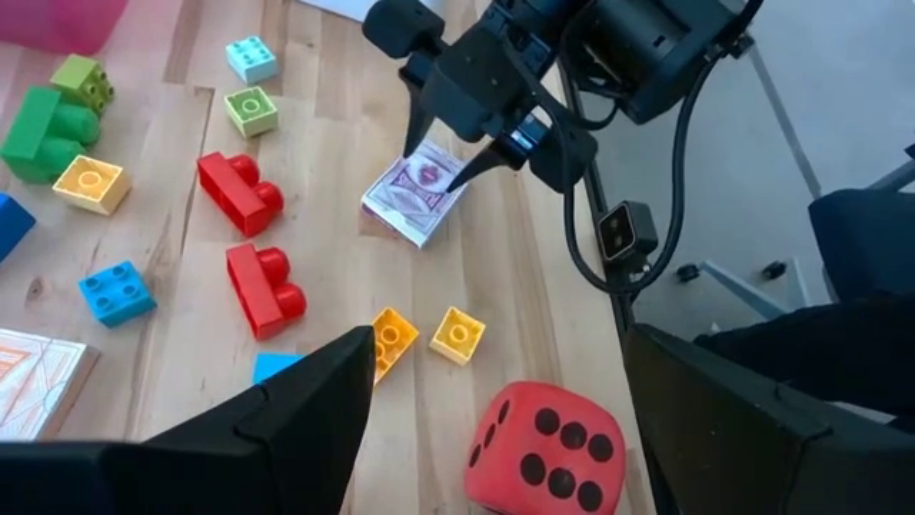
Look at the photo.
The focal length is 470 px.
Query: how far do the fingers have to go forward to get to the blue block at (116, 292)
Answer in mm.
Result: about 183 mm
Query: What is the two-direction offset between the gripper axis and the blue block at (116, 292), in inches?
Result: left: 9.5 in and down: 2.7 in
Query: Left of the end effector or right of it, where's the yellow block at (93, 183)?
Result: left
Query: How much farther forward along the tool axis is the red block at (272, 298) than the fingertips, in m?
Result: about 0.196 m
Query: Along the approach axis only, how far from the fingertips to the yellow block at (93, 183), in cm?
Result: about 23.5 cm
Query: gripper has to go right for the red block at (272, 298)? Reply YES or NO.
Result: NO
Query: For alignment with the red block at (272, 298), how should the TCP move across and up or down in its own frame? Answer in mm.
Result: left: 142 mm and down: 78 mm
